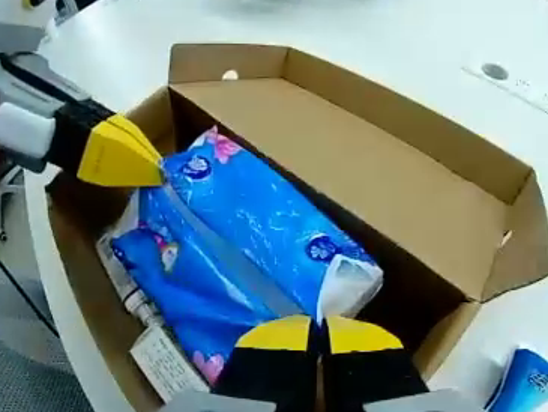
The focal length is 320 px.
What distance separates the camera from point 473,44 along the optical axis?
372 mm

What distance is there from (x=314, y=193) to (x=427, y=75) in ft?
0.937

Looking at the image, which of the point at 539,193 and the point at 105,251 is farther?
the point at 105,251

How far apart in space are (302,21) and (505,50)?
1.148 feet

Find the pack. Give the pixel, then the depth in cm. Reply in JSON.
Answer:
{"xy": [242, 250], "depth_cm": 13.5}

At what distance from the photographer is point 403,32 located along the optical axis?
414 mm

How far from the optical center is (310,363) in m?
0.080

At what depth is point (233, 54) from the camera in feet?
0.991

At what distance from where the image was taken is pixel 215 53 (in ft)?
0.942

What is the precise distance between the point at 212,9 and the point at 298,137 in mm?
567

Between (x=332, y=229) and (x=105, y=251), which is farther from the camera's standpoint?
(x=105, y=251)

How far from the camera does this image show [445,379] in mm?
172

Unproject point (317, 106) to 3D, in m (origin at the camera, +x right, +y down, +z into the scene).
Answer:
(0.042, -0.100, 0.303)

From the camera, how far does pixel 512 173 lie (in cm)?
20.7

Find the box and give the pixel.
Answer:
(332, 212)

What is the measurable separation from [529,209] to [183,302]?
217mm

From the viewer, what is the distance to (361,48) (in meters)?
0.403

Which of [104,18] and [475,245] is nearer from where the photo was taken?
[475,245]

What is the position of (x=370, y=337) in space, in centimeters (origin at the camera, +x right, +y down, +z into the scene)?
(2.9, 4.2, 9.0)

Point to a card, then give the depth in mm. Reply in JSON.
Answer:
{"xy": [170, 366], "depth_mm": 158}
